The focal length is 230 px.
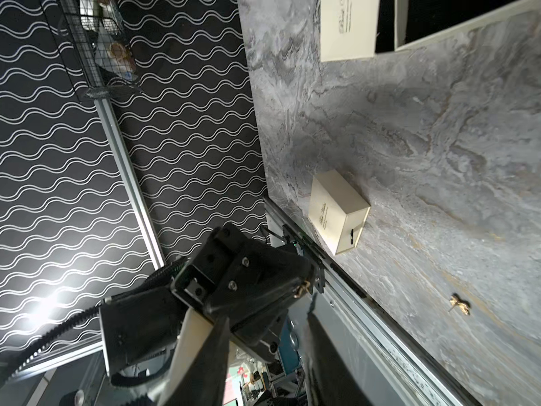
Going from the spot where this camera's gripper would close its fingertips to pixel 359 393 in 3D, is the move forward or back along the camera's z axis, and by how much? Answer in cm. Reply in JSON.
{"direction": "back", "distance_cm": 3.6}

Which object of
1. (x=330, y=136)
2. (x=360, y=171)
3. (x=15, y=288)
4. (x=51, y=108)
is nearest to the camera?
(x=360, y=171)

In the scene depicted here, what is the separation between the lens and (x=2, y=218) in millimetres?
577

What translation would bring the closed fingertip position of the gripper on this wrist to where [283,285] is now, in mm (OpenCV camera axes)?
(9, 3, 59)

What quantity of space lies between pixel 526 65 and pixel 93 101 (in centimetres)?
76.5

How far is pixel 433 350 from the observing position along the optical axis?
23.9cm

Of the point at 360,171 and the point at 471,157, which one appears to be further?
the point at 360,171

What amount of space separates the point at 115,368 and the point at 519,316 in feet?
0.991

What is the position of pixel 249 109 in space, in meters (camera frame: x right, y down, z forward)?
(-0.067, -0.277, 0.710)

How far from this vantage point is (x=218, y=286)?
0.575 feet

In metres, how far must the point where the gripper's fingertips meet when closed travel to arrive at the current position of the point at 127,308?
0.166

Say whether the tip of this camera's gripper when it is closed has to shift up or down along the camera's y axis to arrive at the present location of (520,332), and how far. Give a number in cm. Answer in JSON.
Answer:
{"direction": "down", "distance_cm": 3.5}

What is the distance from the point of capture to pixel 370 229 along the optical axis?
0.288m

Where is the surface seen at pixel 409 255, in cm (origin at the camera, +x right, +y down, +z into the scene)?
(14.4, 5.0, 23.7)

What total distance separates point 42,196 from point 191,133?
41.5cm

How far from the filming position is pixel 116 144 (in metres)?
0.596

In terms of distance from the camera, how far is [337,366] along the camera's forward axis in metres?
0.068

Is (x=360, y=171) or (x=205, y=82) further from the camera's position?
(x=205, y=82)

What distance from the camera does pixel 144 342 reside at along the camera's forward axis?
0.196m

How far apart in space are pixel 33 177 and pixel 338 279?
77.4 centimetres

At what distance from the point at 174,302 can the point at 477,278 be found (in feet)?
0.842

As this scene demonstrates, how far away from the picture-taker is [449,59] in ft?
0.518

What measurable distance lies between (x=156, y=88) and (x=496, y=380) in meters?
0.782

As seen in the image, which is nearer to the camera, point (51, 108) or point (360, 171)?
point (360, 171)

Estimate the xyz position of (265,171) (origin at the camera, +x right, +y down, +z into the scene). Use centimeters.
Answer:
(-1.5, -9.3, 70.1)

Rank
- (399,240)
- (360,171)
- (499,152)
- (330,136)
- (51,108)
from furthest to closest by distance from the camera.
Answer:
(51,108)
(330,136)
(360,171)
(399,240)
(499,152)

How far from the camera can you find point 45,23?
50.6 cm
